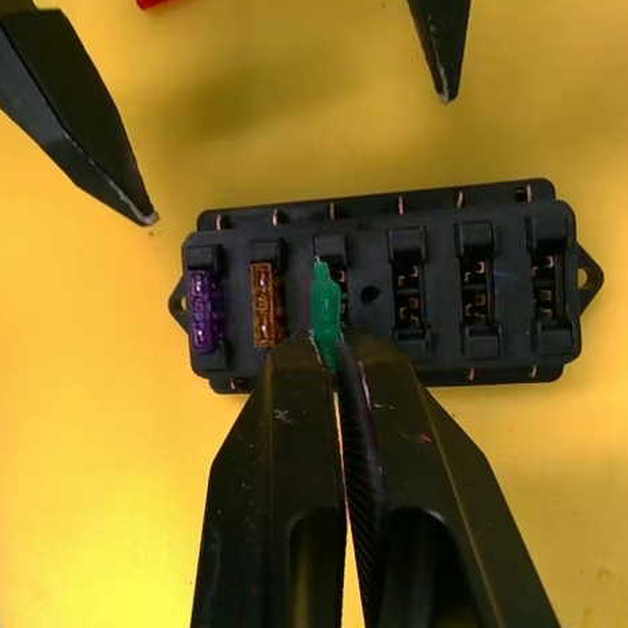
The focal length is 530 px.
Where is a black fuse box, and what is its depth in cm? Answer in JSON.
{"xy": [476, 275], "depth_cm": 11.5}
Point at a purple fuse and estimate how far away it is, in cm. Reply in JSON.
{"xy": [204, 298], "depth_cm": 12.3}
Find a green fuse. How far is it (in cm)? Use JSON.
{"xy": [325, 295], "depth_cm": 10.9}
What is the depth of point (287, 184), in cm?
14.2
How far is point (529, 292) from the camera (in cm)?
11.3
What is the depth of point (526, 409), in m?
0.136
